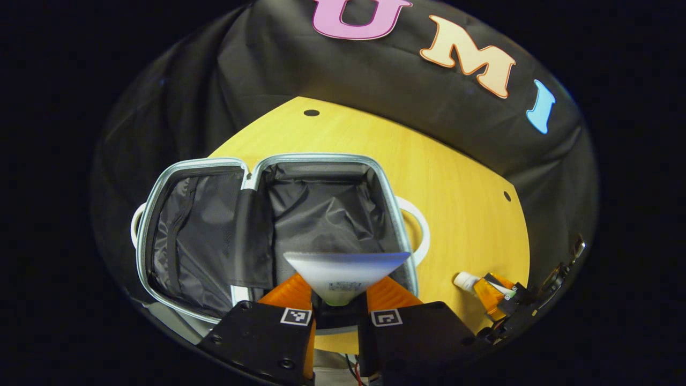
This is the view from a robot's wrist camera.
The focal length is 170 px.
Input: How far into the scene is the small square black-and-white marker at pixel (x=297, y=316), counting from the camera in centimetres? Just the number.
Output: 5.9
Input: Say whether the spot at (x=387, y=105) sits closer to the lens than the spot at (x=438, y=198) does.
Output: No
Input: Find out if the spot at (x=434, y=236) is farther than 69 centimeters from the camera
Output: No
